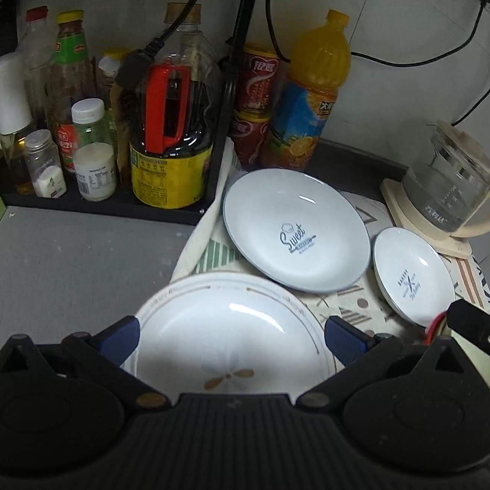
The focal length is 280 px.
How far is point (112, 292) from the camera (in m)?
0.295
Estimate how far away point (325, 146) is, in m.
0.490
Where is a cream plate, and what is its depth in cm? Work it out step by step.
Location: (290, 223)
Edges: (227, 193), (367, 267)
Apparent size = sqrt((367 - 227)**2 + (267 - 193)**2) = 158 px
Actual size ~ 20.8 cm
Depth = focal length * actual size / apparent size = 280 * 20.8 / 158 = 36.9 cm
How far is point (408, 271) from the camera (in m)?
0.392
